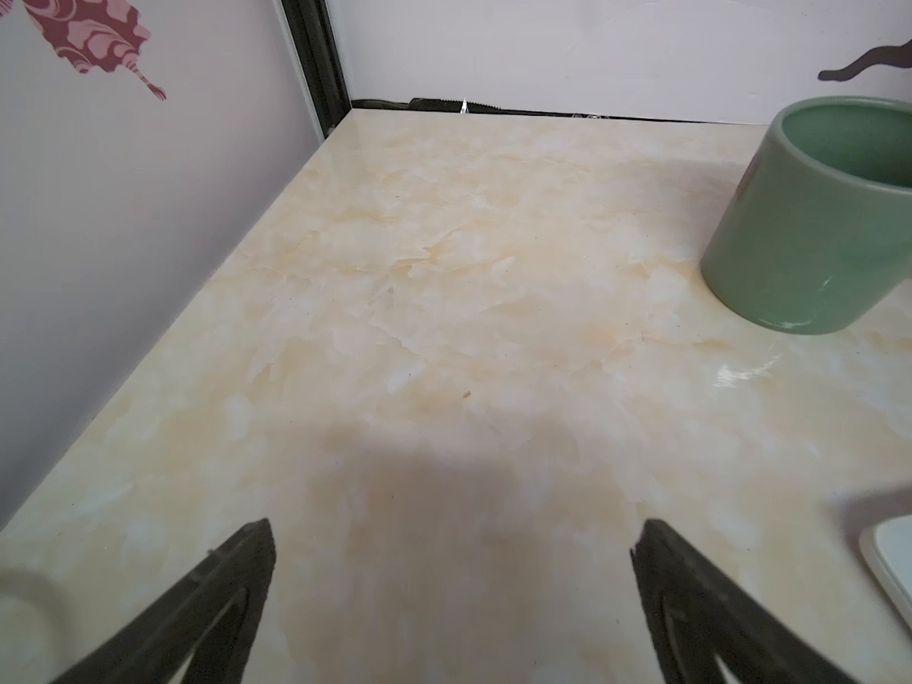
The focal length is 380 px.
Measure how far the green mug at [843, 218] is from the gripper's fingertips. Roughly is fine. approx. 0.19m
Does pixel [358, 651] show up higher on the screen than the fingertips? no
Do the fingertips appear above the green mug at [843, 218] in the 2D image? no
